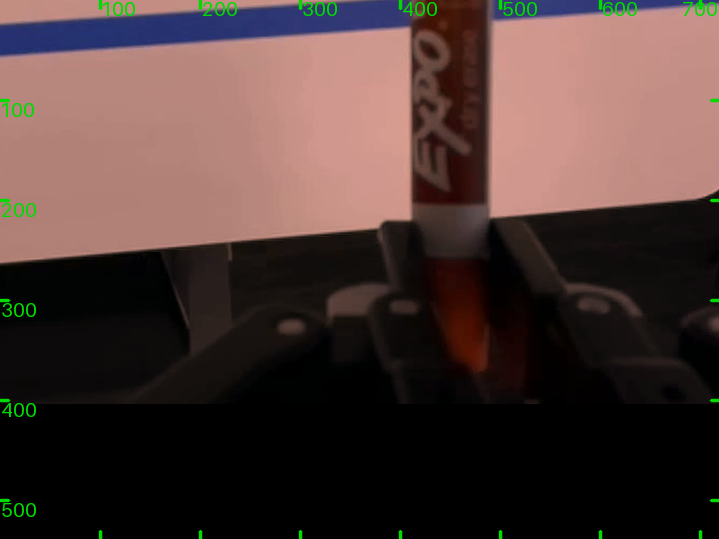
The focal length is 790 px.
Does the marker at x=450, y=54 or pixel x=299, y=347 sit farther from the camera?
marker at x=450, y=54
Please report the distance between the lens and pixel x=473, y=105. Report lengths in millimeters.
165
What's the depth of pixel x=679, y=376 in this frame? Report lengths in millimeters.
104
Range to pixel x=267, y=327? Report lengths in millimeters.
119
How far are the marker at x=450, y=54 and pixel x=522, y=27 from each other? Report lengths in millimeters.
285
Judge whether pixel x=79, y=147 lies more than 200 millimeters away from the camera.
Yes.
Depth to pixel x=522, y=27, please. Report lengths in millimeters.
431
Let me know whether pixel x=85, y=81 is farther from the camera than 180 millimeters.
Yes.
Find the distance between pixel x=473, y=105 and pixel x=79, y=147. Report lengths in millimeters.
362
